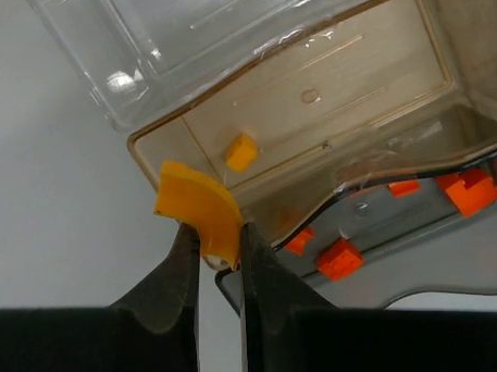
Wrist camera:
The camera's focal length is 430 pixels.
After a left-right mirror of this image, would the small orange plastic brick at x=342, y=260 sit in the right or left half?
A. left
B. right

A

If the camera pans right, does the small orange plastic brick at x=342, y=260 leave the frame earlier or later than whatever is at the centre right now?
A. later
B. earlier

A

